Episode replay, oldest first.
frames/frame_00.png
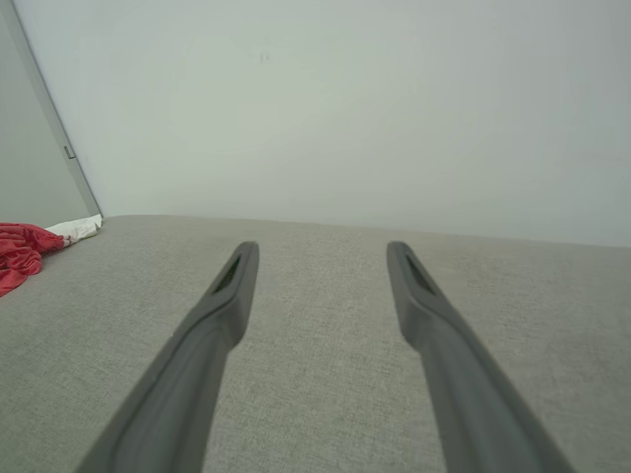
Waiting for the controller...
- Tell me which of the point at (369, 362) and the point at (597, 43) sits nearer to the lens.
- the point at (369, 362)
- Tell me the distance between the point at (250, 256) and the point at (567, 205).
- roughly 613 mm
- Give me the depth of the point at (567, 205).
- roughly 522 mm
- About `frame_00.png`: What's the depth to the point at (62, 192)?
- roughly 907 mm
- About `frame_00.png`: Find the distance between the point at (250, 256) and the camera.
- roughly 101 mm
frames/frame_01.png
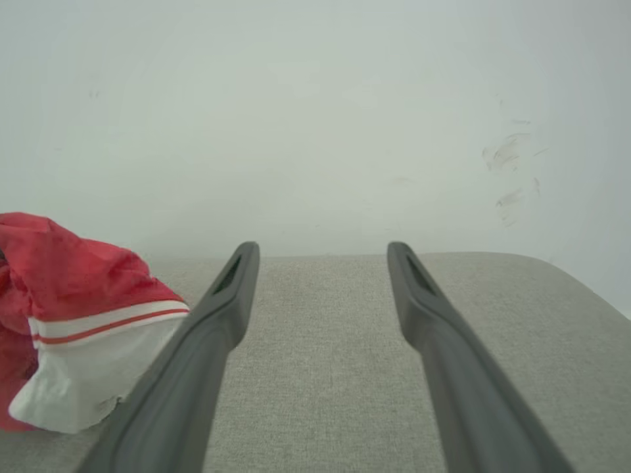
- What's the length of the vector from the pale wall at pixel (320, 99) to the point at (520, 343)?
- roughly 466 mm
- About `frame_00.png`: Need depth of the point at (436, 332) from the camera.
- roughly 75 mm
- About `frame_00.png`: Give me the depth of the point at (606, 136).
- roughly 462 mm
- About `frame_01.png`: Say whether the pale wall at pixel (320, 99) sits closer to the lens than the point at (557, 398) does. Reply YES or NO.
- NO
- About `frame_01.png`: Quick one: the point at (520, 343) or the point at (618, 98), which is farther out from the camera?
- the point at (618, 98)
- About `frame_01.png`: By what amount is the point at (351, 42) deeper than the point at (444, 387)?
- roughly 453 mm
